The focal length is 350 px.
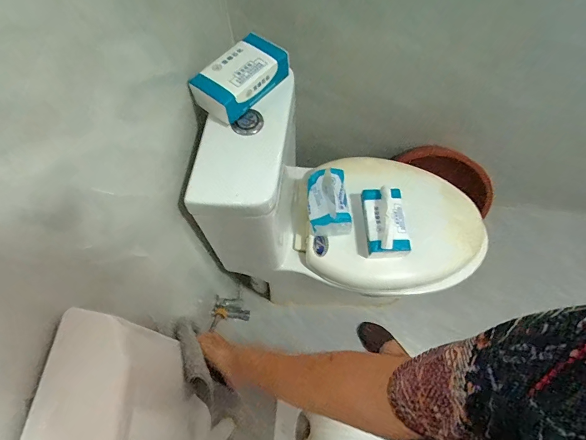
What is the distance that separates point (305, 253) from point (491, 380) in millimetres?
661

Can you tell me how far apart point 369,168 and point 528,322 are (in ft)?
2.44

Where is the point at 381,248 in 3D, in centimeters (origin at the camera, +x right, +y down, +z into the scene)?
(19.3, 6.3, 77.6)

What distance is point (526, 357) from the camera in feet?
0.68

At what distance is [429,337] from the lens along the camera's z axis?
1152 millimetres

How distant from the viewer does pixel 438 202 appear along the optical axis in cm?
92.3

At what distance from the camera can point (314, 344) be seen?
3.994ft

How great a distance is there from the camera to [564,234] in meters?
1.28

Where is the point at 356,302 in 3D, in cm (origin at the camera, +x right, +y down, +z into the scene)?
(21.6, 27.7, 119.7)

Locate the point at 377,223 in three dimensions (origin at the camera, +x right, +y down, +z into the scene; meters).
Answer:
(0.189, 0.009, 0.792)

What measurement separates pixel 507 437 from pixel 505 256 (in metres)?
1.18

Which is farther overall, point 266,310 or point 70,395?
point 266,310

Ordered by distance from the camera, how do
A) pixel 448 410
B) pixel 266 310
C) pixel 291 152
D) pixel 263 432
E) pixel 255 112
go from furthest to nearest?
pixel 266 310, pixel 263 432, pixel 291 152, pixel 255 112, pixel 448 410

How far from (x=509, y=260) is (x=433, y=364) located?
112.5 cm

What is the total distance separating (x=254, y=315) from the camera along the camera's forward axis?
1.21 metres

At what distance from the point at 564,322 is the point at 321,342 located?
1.08 metres

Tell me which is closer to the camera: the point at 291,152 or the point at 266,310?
the point at 291,152

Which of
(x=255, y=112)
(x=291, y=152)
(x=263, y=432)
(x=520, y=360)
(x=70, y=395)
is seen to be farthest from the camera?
(x=263, y=432)

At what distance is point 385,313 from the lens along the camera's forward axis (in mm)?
1198

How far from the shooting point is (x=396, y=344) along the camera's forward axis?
1133 millimetres

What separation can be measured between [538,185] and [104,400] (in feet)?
4.34

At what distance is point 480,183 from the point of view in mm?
1111

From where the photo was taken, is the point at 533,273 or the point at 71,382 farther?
the point at 533,273
